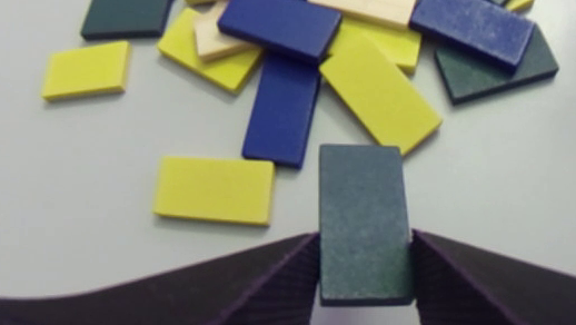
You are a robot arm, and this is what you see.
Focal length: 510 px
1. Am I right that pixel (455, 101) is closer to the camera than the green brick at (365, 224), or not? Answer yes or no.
No
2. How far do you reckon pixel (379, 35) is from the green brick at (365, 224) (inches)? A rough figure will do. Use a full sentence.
From pixel (379, 35) to the green brick at (365, 224) it is 3 in.
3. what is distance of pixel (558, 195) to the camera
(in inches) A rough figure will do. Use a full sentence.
The camera is separated from pixel (558, 195) by 6 in.
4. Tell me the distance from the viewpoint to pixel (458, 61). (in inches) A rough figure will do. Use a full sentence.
Pixel (458, 61) appears at a camera distance of 7 in.
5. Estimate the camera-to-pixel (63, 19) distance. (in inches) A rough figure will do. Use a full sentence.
Pixel (63, 19) has a depth from the camera of 9 in.
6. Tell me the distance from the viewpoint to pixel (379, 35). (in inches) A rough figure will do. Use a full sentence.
Pixel (379, 35) sits 7 in from the camera.
